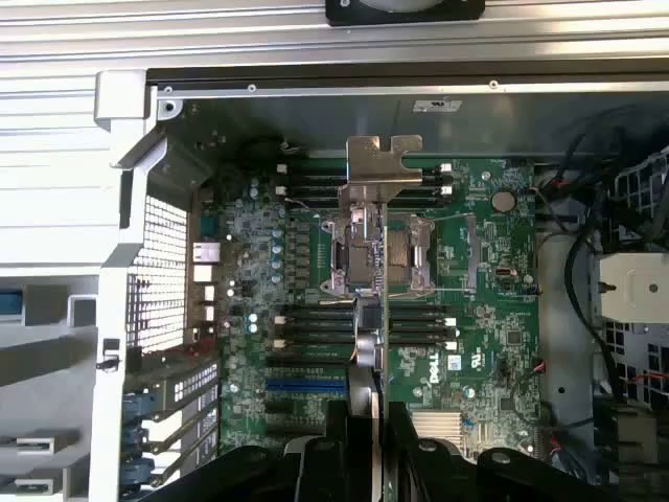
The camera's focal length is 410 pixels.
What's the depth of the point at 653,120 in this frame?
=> 269mm, roughly.
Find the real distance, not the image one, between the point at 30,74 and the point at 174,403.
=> My estimate is 402mm.
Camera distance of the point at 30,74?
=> The point at 30,74 sits about 440mm away.
